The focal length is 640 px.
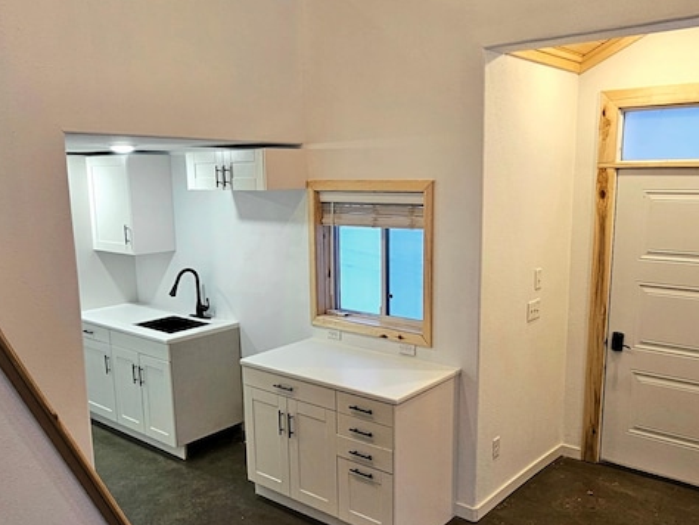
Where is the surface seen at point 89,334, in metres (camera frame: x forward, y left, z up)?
(4.92, 1.99, -0.55)

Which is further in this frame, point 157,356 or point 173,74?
point 157,356

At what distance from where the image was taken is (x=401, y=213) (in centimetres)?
371

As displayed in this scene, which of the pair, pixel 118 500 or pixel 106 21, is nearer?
pixel 106 21

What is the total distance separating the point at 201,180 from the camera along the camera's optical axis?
4297 mm

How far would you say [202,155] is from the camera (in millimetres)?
4243

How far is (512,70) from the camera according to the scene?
11.4ft

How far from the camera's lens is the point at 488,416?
11.8 feet

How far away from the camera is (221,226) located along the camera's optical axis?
15.6 ft

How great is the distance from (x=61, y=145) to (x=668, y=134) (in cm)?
328

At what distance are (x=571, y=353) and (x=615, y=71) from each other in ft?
5.90

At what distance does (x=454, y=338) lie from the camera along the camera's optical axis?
3532mm

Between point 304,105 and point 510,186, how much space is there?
4.51 feet

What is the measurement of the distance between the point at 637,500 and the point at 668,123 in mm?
2248

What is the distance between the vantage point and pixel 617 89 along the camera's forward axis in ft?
12.9

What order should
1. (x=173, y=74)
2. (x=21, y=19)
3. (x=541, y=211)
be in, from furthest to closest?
(x=541, y=211) → (x=173, y=74) → (x=21, y=19)

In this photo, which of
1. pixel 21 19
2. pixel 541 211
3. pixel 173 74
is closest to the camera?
pixel 21 19

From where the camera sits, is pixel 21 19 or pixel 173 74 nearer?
pixel 21 19

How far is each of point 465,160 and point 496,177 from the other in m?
0.20

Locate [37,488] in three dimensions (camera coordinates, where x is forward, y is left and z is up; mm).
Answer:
(2324, 1137, -827)

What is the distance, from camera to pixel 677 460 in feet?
12.9

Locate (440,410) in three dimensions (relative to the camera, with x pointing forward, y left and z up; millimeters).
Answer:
(3422, -490, -800)

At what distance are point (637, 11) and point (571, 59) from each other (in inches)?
46.6
